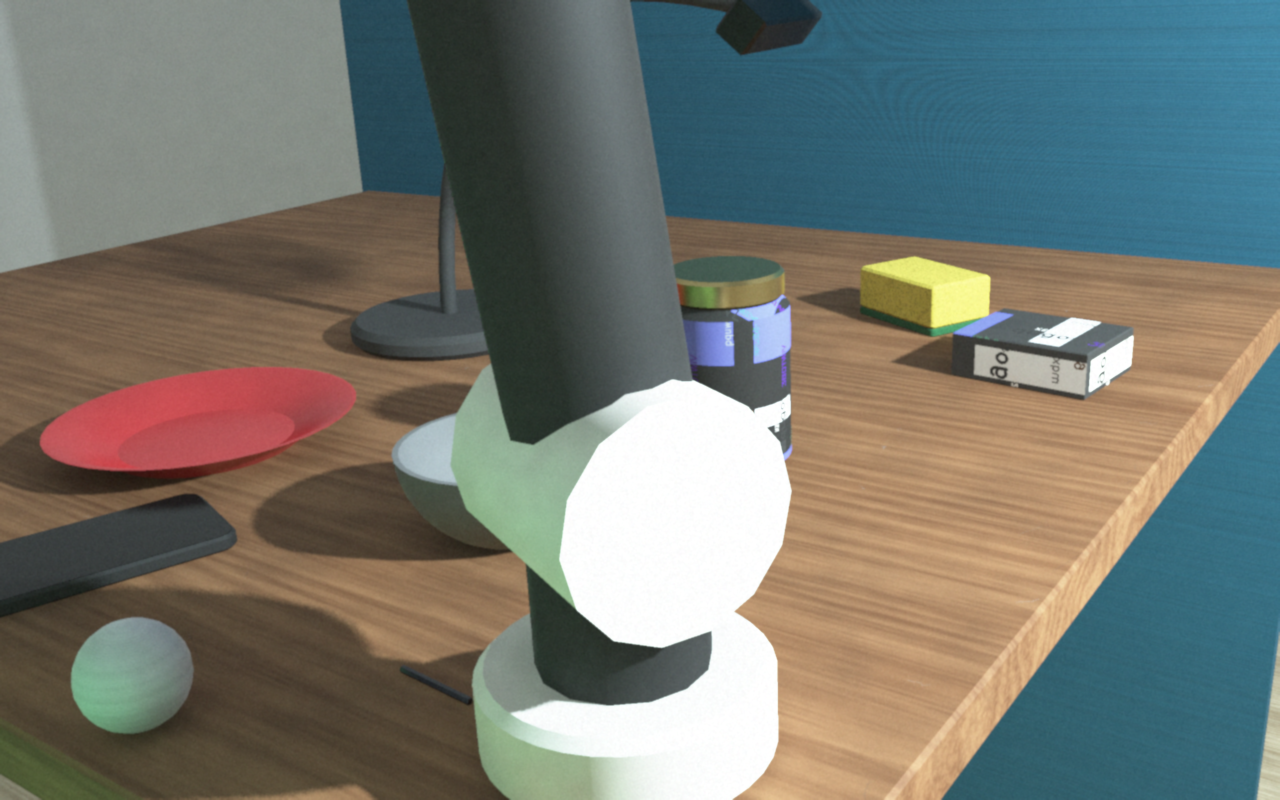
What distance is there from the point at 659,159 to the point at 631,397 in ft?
3.41

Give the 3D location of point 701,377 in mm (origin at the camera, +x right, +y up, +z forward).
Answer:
(32, 12, 654)

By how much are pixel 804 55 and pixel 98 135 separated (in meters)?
2.44

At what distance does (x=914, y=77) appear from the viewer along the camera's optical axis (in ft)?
3.87

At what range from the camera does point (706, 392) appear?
0.38 meters

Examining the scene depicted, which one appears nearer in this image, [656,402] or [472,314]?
[656,402]

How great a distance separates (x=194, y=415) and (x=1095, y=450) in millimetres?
555

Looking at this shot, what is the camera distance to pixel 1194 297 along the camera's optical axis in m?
0.97

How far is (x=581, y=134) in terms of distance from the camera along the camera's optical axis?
1.133 feet

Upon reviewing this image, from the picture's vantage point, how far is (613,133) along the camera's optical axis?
0.35 metres

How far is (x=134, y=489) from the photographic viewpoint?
27.72 inches

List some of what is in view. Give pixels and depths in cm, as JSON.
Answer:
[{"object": "sponge", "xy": [923, 295], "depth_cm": 90.4}, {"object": "ball", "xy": [132, 675], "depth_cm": 45.2}]

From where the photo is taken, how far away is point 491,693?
1.384 feet

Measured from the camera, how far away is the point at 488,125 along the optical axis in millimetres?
344

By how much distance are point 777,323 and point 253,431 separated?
1.117 ft

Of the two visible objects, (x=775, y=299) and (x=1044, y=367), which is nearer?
(x=775, y=299)

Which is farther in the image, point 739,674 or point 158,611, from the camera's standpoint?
point 158,611

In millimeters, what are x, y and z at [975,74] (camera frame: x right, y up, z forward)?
(309, 300, 1145)
